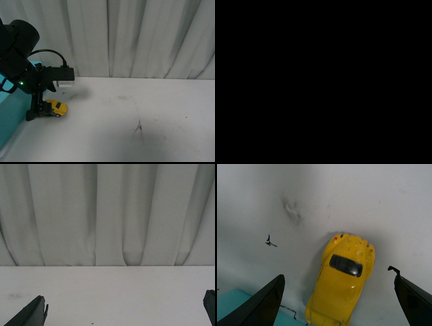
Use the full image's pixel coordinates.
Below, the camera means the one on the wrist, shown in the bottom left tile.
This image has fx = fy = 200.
- I need to know which of the curtain at column 100, row 196 and the point at column 161, row 237 is farther from the camera.
= point at column 161, row 237
- how far away is the point at column 46, row 245 from the camera in this shot
Give it in centimetres. Leave out the unit.
= 51
- From this vantage point, how far off is the point at column 162, row 168 (centimetres)? Leave out the unit.
= 41
